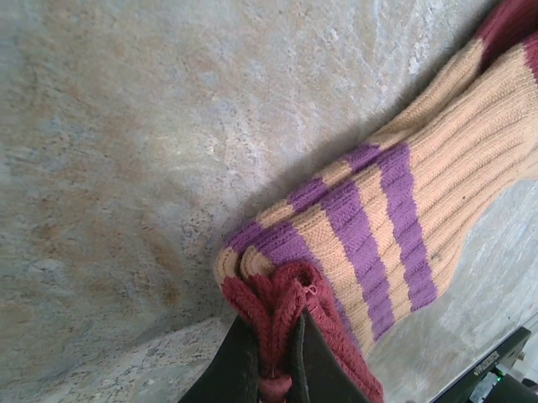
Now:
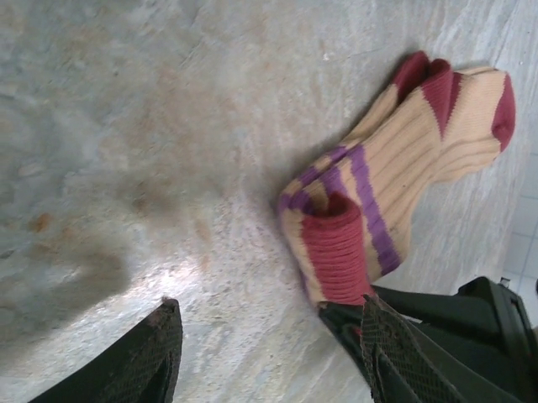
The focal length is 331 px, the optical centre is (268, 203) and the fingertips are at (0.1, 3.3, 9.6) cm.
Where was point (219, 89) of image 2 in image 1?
[182, 32]
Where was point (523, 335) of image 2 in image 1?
out of view
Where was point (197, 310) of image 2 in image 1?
[165, 352]
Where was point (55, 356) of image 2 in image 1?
out of view
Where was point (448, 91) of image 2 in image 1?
out of view
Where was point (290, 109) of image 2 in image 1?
[317, 64]
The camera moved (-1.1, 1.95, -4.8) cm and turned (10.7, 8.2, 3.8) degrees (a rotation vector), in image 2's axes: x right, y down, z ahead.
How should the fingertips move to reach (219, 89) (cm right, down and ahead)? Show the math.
In image 1: (182, 32)
Lens distortion: small
With the camera's turn undone = (182, 32) rotated by (-10.7, -8.2, -3.8) degrees = (128, 105)
Parallax in x = 128 - 219 = -91 px
Pixels from centre = 128 - 268 = -140 px
Depth = (focal length * move right - pixels from centre * move ahead) / parallax = (331 * (-1.1) - (-140) * (-4.8)) / (-91) = (-364.1 - 672) / (-91) = -1036.1 / (-91) = 11.4 cm
Right of the camera = (x - centre x) * depth / focal length = (219 - 268) * 11.4 / 331 = -1.7 cm
Down from the camera = (y - centre y) * depth / focal length = (89 - 203) * 11.4 / 331 = -3.9 cm
Offset = (right, down, depth) - fingertips = (-1.7, -3.9, 11.4) - (0.1, 3.3, 9.6) = (-1.8, -7.2, 1.8) cm
Between the fingers? no
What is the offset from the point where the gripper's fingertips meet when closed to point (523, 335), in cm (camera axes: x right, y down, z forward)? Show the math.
In image 1: out of view, so can't triangulate
Depth by eye ~ 15.8 cm
Right of the camera ~ 12.4 cm
Down from the camera ~ 6.4 cm
Offset = (right, down, depth) - fingertips = (12.4, 6.4, 15.8) - (0.1, 3.3, 9.6) = (12.3, 3.1, 6.2) cm
Between the fingers? no
